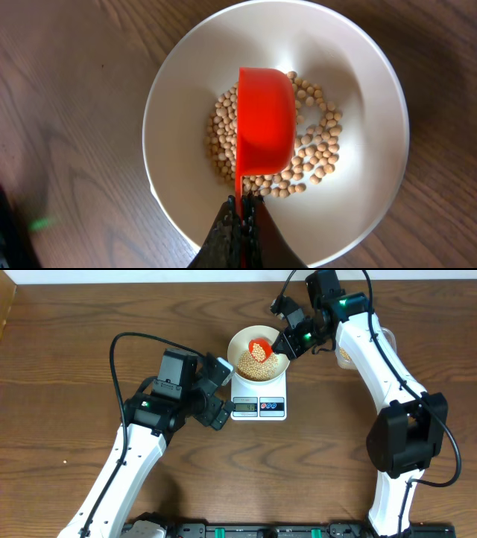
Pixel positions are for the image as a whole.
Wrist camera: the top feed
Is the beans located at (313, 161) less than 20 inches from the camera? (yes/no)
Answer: yes
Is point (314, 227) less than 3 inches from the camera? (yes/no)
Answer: no
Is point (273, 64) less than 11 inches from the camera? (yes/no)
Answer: yes
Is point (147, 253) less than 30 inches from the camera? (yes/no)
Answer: yes
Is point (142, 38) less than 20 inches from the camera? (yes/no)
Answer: yes
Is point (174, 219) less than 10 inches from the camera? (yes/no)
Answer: yes
